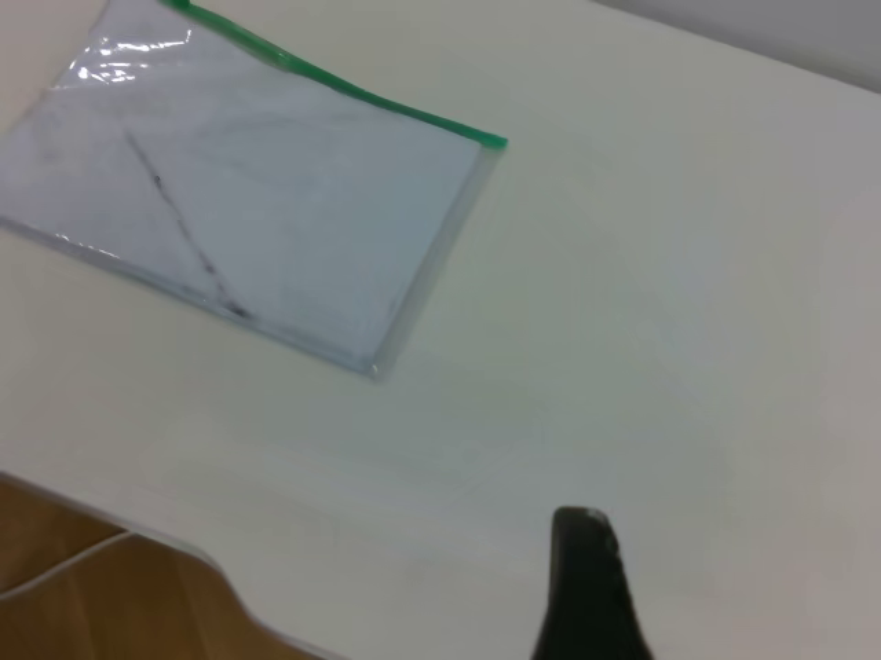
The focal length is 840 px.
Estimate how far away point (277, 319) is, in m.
0.545
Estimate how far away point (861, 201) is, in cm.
65.2
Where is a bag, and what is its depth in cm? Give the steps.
Pixel: (260, 205)
Opposite edges: (43, 90), (442, 266)
Span in pixels = sqrt((442 - 43)^2 + (266 - 90)^2) = 436 px
Actual span ≈ 32.8 cm
Distance = focal length * actual span / span in pixels = 840 * 32.8 / 436 = 63.2 cm
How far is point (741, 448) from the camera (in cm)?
52.9
